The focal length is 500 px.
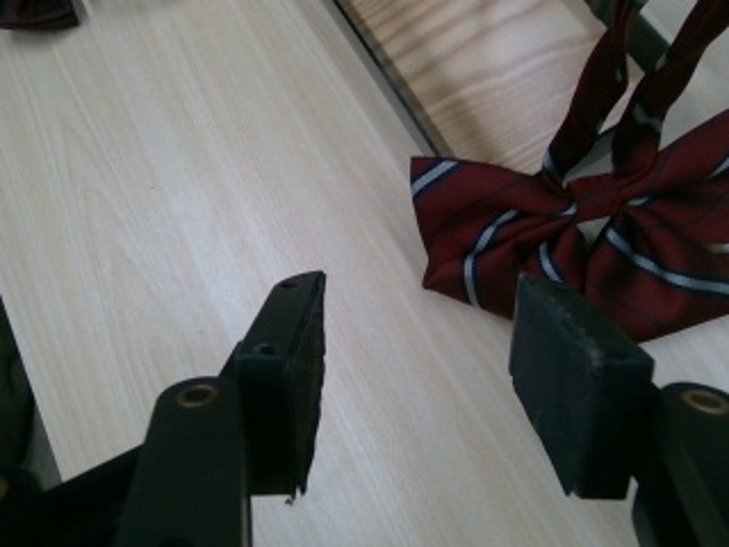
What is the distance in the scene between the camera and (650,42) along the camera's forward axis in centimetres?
20.0

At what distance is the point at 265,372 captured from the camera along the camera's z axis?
0.232 feet

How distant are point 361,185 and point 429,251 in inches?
2.14

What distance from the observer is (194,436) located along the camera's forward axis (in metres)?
0.060

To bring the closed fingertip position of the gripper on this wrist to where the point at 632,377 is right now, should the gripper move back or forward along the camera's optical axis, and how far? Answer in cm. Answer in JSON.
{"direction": "back", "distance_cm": 4.5}

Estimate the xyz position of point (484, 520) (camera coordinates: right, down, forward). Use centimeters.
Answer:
(5.0, 10.3, 20.4)

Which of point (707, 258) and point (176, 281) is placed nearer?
point (707, 258)

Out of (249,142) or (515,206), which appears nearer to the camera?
(515,206)

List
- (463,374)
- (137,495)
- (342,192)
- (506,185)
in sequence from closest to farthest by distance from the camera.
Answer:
(137,495), (506,185), (463,374), (342,192)

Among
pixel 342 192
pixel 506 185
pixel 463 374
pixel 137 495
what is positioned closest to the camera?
pixel 137 495

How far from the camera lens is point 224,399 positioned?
2.65 inches

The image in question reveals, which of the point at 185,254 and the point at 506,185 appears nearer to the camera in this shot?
the point at 506,185

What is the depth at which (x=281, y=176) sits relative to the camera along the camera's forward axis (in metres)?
0.247

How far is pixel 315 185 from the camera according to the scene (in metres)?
0.242

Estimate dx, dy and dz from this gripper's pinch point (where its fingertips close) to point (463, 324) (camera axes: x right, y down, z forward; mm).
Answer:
(34, 16, 107)

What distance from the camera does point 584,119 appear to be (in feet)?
0.520

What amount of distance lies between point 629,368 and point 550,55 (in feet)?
0.642

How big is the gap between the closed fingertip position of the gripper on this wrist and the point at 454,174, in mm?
87

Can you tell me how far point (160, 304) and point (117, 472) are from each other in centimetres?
19.8

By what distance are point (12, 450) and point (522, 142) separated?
1.149 ft

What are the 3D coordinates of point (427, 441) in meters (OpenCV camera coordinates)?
(0.027, 0.072, 0.214)

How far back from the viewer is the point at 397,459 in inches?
8.45

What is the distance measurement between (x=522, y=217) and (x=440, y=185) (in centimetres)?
3.5

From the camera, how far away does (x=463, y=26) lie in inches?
9.11

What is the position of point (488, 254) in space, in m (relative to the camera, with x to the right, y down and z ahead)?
(0.048, -0.008, 0.193)

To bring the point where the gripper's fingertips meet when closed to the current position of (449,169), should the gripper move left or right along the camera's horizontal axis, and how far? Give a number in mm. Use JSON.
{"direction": "right", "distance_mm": 22}

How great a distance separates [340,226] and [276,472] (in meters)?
0.170
